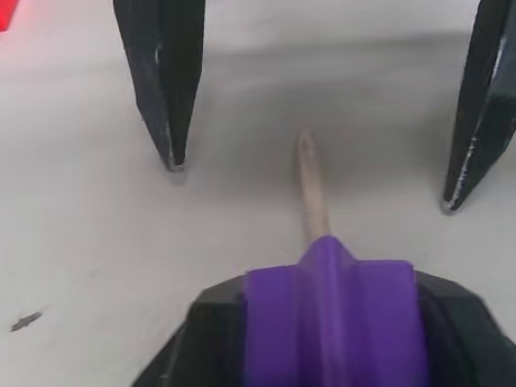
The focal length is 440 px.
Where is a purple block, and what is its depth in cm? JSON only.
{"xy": [335, 350], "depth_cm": 6.7}
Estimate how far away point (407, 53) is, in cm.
13.8
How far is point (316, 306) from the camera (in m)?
0.072
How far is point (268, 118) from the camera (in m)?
0.129
